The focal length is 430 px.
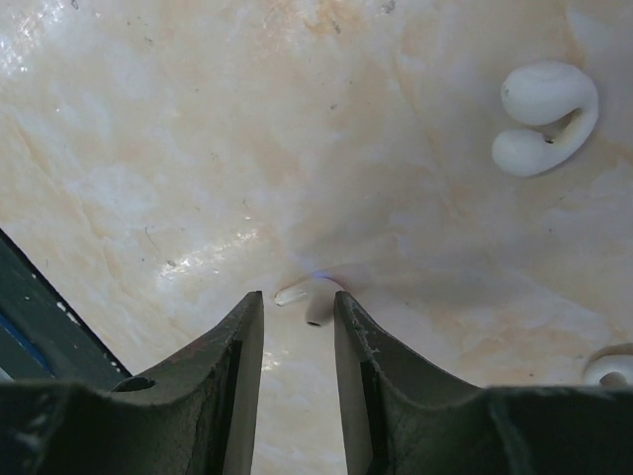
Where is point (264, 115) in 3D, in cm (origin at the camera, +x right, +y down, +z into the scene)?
(-1.7, -3.9, 13.7)

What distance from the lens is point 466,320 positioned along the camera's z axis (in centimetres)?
15.2

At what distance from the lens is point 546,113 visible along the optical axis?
9.9 cm

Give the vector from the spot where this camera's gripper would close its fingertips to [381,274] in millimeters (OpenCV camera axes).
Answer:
(29, -8, 5)

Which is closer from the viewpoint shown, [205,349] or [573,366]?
[205,349]

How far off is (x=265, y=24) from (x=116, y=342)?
197 mm

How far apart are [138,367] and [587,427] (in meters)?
0.257

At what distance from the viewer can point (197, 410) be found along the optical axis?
0.057 metres

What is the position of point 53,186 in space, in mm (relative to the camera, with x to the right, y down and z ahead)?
(-118, -23, 190)

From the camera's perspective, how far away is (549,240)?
0.127 metres

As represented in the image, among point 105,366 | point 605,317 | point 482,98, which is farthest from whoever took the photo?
point 105,366

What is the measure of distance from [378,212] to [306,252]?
3.4 centimetres

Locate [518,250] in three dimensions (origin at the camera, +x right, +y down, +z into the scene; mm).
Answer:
(62, 4, 132)

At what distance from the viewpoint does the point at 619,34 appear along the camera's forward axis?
97 mm

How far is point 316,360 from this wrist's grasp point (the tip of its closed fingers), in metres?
0.054

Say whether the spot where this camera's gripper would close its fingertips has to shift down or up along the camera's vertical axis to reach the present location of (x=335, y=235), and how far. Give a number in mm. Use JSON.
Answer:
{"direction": "up", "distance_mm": 22}

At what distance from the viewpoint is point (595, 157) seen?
0.365 feet

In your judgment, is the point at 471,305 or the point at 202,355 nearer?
the point at 202,355

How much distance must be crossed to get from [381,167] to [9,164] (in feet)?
0.562

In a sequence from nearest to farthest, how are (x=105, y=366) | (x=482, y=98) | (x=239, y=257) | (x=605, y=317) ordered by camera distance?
(x=482, y=98)
(x=605, y=317)
(x=239, y=257)
(x=105, y=366)

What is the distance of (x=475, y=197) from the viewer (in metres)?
0.128

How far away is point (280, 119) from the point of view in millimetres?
136

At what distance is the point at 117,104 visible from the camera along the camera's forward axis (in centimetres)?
15.4

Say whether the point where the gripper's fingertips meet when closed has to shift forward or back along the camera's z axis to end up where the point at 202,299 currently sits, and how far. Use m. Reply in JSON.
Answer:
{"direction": "forward", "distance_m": 0.046}

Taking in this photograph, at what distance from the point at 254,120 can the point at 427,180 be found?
58 mm

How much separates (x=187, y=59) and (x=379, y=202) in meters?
0.076

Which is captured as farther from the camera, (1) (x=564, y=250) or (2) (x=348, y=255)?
(2) (x=348, y=255)
